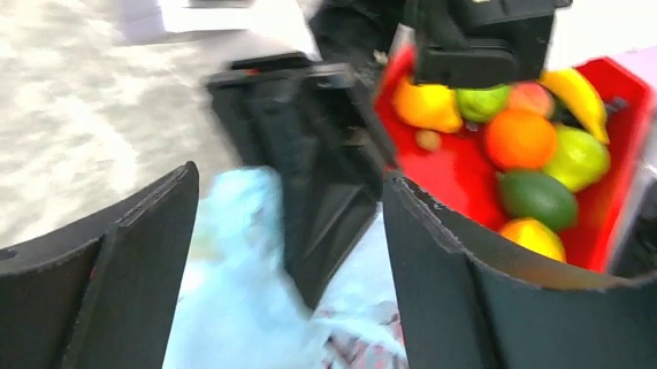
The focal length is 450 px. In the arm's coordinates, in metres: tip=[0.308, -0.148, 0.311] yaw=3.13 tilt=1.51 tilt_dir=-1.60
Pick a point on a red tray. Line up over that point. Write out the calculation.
Red tray: pixel (456, 174)
Spot straight below the gripper: (223, 342)
Gap right in the image ≈ 0.252 m
Gap up in the image ≈ 0.199 m
Image right, in the arm's axes = (cos(yaw), sin(yaw)) = (cos(3.13), sin(3.13)) = (-1.000, 0.012)
Image up, in the arm's axes = (-sin(yaw), cos(yaw)) = (-0.012, -1.000)
Move = gap right × image right + gap up × image up = 0.252 × (-1.000, 0.012) + 0.199 × (-0.012, -1.000) = (-0.254, -0.196) m
Goal = tip + move = (0.308, -0.148) + (-0.254, -0.196) = (0.054, -0.344) m
Distance to move = √((-0.254)² + (-0.196)²) = 0.321 m
Lined up before the move (within 0.02 m)? 0.321 ≥ 0.02, so no
